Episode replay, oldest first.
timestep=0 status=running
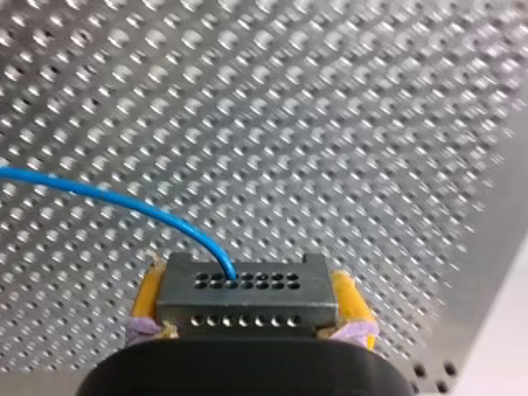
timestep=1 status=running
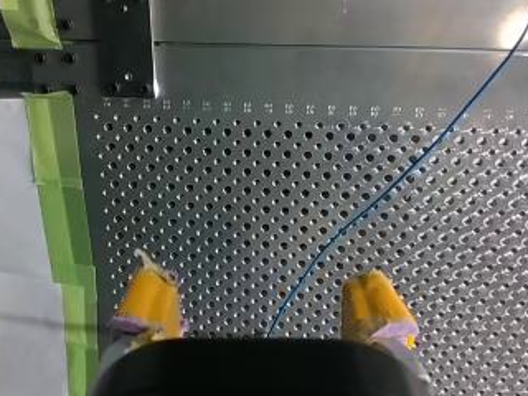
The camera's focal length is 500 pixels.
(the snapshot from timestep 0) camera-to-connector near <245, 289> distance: 0.11 m.
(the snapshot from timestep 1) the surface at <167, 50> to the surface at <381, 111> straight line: 0.21 m.
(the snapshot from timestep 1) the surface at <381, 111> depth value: 0.47 m.
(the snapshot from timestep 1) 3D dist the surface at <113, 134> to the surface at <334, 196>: 0.23 m.
